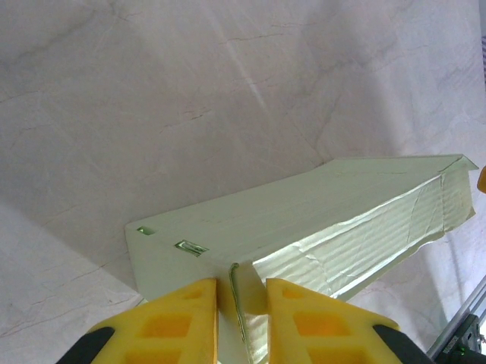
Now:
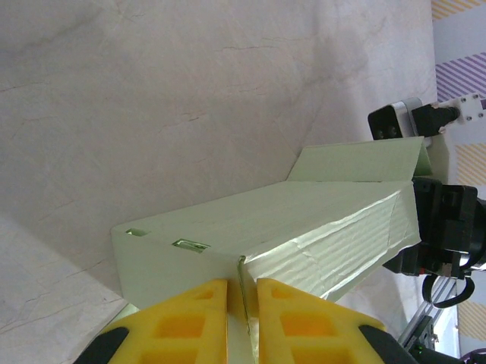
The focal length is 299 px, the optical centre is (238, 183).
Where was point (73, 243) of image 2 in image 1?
[76, 247]
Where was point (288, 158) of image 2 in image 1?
[303, 151]
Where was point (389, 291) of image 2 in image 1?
[424, 288]
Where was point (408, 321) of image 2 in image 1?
[448, 320]
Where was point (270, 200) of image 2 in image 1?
[276, 199]
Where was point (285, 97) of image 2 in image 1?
[299, 87]
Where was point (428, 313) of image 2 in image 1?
[473, 312]
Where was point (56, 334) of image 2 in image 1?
[63, 334]
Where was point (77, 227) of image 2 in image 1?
[79, 231]
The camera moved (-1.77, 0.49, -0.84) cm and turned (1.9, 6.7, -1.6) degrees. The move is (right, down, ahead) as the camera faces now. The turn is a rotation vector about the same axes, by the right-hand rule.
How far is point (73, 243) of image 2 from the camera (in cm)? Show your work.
In image 1: (76, 247)
Lens distortion: small
Corrected for the turn = (76, 247) rotated by (-1.9, -6.7, 1.6) degrees = (24, 257)
Disparity in x = 24 - 73 = -49 px
Pixels from centre = 24 - 238 = -214 px
Depth = (focal length * move right - pixels from centre * move ahead) / disparity = (299 * (-1.77) - (-214) * (-0.84)) / (-49) = (-529.23 - 179.76) / (-49) = -708.99 / (-49) = 14.5 cm
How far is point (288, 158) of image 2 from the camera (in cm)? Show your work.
In image 1: (303, 151)
Lens distortion: small
Corrected for the turn = (303, 151) rotated by (-1.9, -6.7, 1.6) degrees = (268, 163)
Disparity in x = 268 - 288 = -20 px
Pixels from centre = 268 - 238 = 30 px
Depth = (focal length * move right - pixels from centre * move ahead) / disparity = (299 * (-1.77) - 30 * (-0.84)) / (-20) = (-529.23 - (-25.2)) / (-20) = -504.03 / (-20) = 25.2 cm
